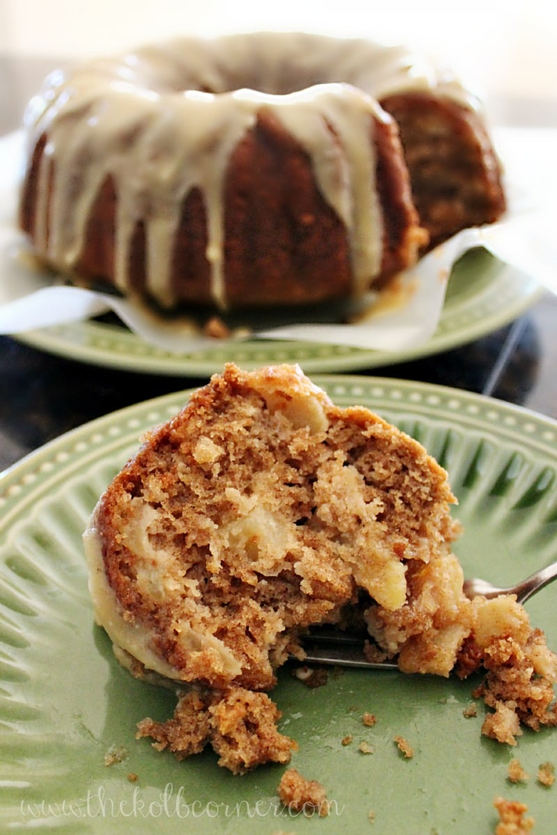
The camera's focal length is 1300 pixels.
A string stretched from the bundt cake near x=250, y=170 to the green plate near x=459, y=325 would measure 12.5 centimeters.
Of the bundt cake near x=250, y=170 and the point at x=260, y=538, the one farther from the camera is the bundt cake near x=250, y=170.
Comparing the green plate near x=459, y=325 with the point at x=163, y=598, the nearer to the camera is the point at x=163, y=598.
